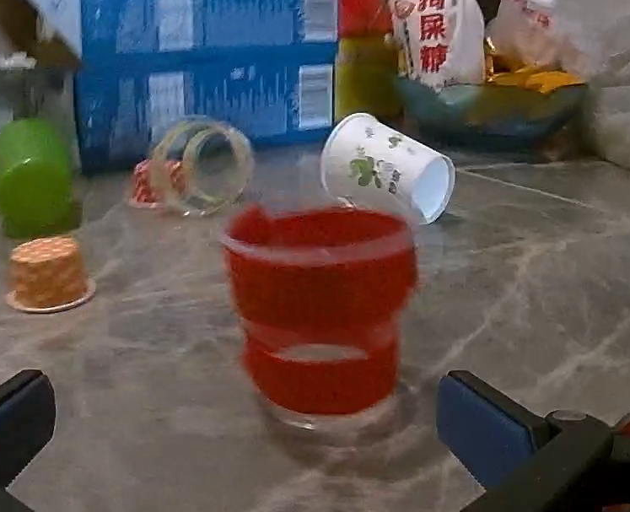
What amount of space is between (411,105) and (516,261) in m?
0.349

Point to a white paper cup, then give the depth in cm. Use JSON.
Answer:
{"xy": [385, 164], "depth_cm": 42.3}

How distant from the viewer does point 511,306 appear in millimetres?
319

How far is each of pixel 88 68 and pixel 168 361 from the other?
1.217ft

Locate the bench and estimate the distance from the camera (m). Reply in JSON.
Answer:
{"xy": [540, 277], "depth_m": 0.355}

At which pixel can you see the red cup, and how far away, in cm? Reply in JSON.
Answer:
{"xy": [318, 310], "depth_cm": 19.6}

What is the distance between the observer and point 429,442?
218mm

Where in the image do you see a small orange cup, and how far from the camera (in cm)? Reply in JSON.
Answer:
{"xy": [48, 274], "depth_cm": 30.0}

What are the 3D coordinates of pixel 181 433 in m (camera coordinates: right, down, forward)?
(-0.047, 0.065, 0.219)

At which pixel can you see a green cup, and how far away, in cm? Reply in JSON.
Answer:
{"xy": [31, 175], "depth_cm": 39.9}

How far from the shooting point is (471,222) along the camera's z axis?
0.446 meters

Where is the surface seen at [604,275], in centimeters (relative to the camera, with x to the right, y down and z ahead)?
(17.8, 1.3, 35.7)

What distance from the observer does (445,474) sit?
20.1 cm

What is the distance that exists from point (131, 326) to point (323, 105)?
476 millimetres

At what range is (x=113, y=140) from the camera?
574 millimetres

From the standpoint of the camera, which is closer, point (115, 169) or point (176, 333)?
point (176, 333)

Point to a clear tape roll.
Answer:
(207, 167)

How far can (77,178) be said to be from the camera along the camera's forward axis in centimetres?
56.2

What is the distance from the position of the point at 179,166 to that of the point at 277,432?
279 mm

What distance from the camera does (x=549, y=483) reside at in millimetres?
78

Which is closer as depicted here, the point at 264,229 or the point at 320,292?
the point at 320,292

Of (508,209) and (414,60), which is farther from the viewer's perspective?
(414,60)

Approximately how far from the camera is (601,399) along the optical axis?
9.35 inches
